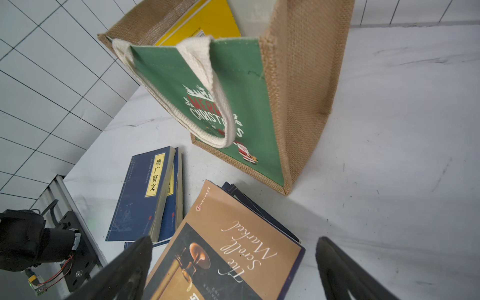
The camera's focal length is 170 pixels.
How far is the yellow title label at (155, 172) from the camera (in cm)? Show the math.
Physical size ≈ 9.0 cm
Endpoints: (150, 196), (160, 154)
Apparent size = √((160 − 150)² + (196 − 154)²) = 43 px
Depth = focal length × physical size ÷ apparent size = 170 × 9.0 ÷ 43 = 35.6 cm
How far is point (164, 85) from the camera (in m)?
0.24
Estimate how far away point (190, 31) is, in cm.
25.4
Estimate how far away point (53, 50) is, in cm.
48.4
